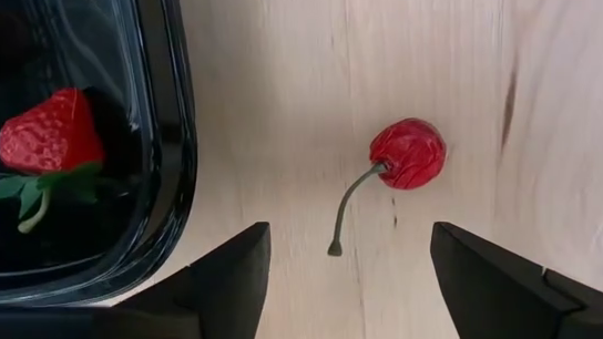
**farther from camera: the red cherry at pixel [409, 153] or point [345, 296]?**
point [345, 296]

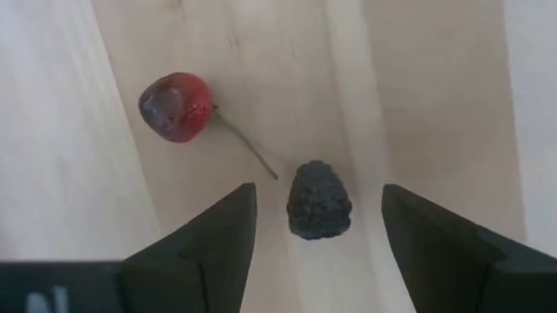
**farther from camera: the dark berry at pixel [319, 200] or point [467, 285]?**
dark berry at pixel [319, 200]

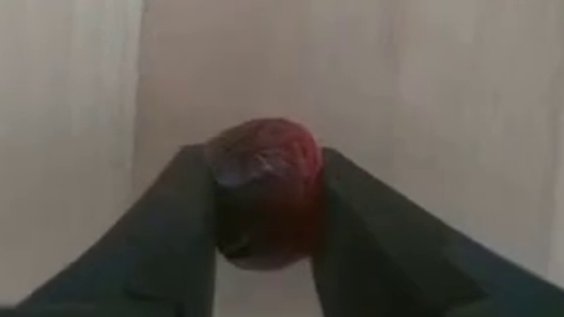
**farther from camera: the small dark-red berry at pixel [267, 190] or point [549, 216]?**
point [549, 216]

